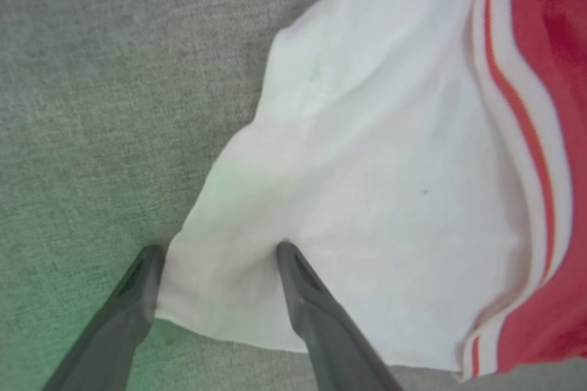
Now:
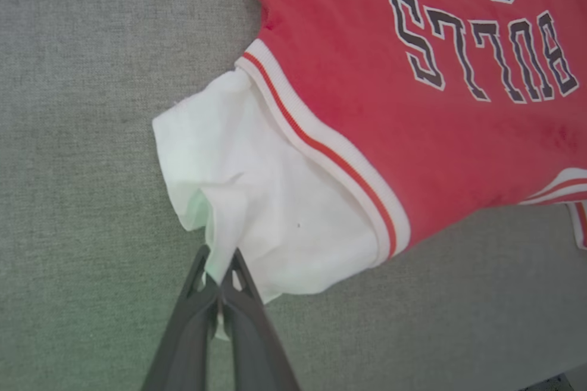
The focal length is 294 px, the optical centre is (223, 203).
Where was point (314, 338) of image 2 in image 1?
out of view
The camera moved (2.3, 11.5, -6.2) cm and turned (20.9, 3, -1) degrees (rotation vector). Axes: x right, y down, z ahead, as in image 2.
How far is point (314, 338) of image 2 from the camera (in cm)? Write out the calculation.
Match in image 1: out of view, so can't triangulate
Depth by eye ≈ 13.8 cm
